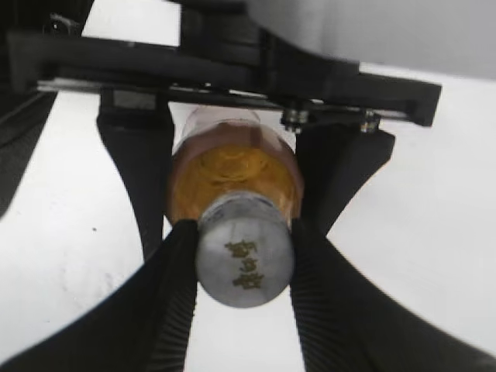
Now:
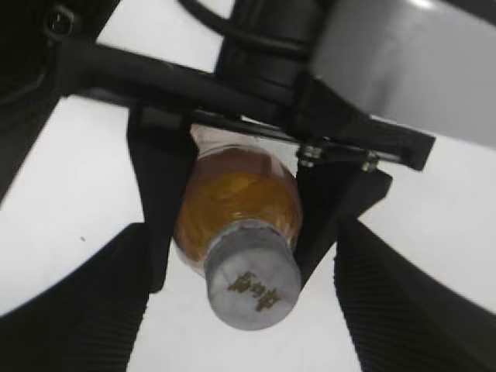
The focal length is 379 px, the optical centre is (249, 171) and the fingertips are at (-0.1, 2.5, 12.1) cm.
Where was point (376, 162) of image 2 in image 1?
[376, 121]
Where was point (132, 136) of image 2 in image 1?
[103, 121]
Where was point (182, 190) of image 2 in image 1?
[166, 169]
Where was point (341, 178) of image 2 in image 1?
[339, 144]
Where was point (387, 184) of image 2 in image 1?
[390, 144]
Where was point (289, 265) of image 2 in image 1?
[278, 233]
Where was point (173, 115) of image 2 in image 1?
[146, 96]
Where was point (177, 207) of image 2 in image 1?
[164, 187]
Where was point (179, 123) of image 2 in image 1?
[154, 103]
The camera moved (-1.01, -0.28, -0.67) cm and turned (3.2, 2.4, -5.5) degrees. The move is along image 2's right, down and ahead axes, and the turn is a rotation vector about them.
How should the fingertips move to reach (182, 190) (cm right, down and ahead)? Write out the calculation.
In image 1: (166, 169)
Lens distortion: small
Corrected for the turn = (166, 169) rotated by (-3.2, -2.4, 5.5) degrees = (149, 181)
Disparity in x = 149 - 182 = -33 px
Pixels from centre = 149 - 249 = -100 px
Depth = (focal length * move right - pixels from centre * move ahead) / disparity = (379 * (-1.01) - (-100) * (-0.67)) / (-33) = (-382.79 - 67) / (-33) = -449.79 / (-33) = 13.6 cm
Right of the camera = (x - centre x) * depth / focal length = (182 - 249) * 13.6 / 379 = -2.4 cm
Down from the camera = (y - centre y) * depth / focal length = (190 - 171) * 13.6 / 379 = 0.7 cm
From the fingertips = (right, down, depth) - fingertips = (-2.4, 0.7, 13.6) - (-0.1, 2.5, 12.1) = (-2.3, -1.8, 1.5) cm
If I closed now, would that point be between the fingertips? no
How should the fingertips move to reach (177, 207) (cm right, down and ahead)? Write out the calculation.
In image 1: (164, 187)
Lens distortion: small
Corrected for the turn = (164, 187) rotated by (-3.2, -2.4, 5.5) degrees = (145, 199)
Disparity in x = 145 - 177 = -32 px
Pixels from centre = 145 - 249 = -104 px
Depth = (focal length * move right - pixels from centre * move ahead) / disparity = (379 * (-1.01) - (-104) * (-0.67)) / (-32) = (-382.79 - 69.68) / (-32) = -452.47 / (-32) = 14.1 cm
Right of the camera = (x - centre x) * depth / focal length = (177 - 249) * 14.1 / 379 = -2.7 cm
Down from the camera = (y - centre y) * depth / focal length = (207 - 171) * 14.1 / 379 = 1.3 cm
From the fingertips = (right, down, depth) - fingertips = (-2.7, 1.3, 14.1) - (-0.1, 2.5, 12.1) = (-2.6, -1.2, 2.0) cm
If I closed now, would that point be between the fingertips? no
